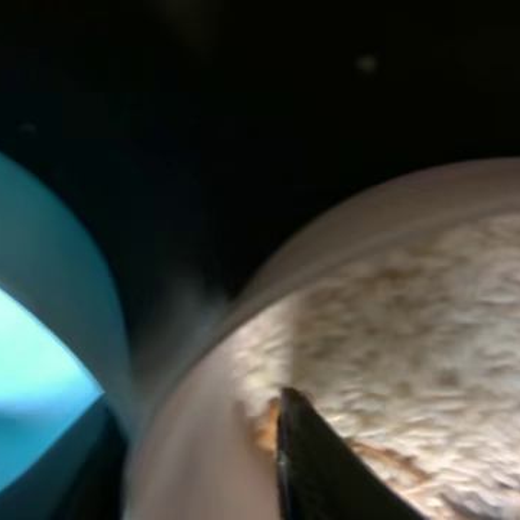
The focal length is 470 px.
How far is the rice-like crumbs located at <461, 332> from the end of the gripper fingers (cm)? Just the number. 5.8
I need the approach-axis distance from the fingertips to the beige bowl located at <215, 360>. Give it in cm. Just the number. 1.1
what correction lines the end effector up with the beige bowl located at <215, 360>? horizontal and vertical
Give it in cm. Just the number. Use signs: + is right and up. (+0.4, +0.9)
